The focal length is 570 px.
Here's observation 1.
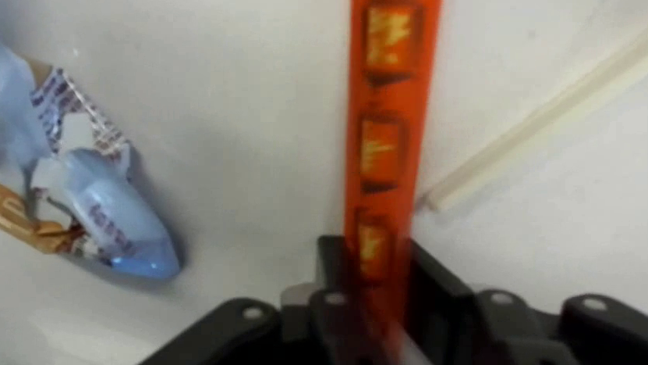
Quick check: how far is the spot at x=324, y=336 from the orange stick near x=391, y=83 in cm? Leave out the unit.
7
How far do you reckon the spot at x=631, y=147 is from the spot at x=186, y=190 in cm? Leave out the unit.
12
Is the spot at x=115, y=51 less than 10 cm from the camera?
no
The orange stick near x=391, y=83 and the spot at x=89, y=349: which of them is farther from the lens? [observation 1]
spot at x=89, y=349
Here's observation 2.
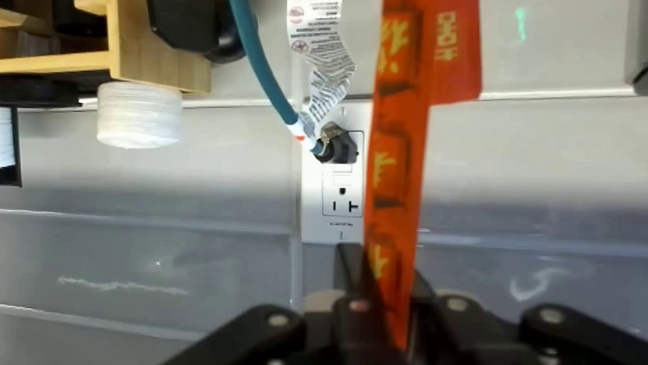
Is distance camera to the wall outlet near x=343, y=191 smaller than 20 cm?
no
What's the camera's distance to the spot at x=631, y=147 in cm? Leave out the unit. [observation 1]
16
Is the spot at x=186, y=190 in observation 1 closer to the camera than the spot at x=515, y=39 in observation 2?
yes
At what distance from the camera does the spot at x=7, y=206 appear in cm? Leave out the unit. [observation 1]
14
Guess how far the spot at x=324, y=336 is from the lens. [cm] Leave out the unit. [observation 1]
11
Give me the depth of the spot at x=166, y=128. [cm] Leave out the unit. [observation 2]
40
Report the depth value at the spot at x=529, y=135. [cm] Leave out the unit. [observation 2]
40
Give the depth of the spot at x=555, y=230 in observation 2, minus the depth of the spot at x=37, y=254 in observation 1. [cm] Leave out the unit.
23
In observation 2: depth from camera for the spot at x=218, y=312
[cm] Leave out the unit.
48
